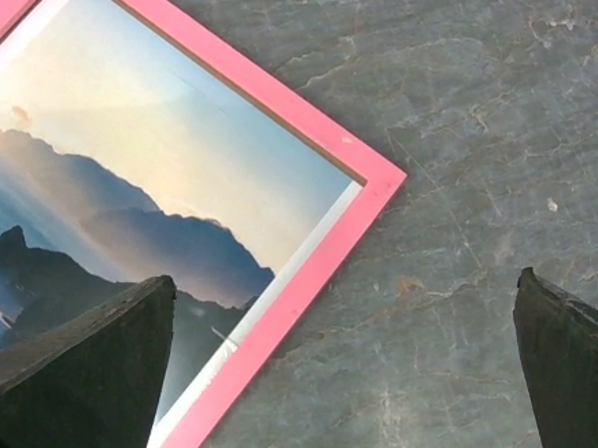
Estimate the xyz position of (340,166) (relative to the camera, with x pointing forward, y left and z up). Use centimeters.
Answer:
(43.1, -3.1, 4.2)

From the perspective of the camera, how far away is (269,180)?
438mm

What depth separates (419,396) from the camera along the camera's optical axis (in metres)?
0.409

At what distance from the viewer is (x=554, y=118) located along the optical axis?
440 millimetres

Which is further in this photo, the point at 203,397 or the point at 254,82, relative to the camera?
the point at 254,82

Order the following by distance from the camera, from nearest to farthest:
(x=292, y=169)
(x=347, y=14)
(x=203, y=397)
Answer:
(x=203, y=397) → (x=292, y=169) → (x=347, y=14)

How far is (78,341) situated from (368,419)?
34.0 cm

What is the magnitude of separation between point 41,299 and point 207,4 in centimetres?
25.8

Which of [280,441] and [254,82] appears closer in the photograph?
[280,441]

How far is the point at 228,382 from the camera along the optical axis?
0.408 metres

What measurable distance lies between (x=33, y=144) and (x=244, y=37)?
0.178 m

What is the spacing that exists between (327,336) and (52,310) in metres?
0.195

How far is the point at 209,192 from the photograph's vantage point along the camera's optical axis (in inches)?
17.32

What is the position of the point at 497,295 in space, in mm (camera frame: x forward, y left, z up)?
(417, -143, -51)

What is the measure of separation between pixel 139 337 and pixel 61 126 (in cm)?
37.6

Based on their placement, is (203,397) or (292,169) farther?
(292,169)

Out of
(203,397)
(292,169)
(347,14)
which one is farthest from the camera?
(347,14)

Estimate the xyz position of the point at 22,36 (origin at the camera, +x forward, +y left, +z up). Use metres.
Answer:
(0.476, 0.213, 0.146)

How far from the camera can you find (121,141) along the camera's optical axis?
45.3 centimetres

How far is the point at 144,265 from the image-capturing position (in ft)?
1.428

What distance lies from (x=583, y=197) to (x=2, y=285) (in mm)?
429

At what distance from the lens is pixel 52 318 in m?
0.435

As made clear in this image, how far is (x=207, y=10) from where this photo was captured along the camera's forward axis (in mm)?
480
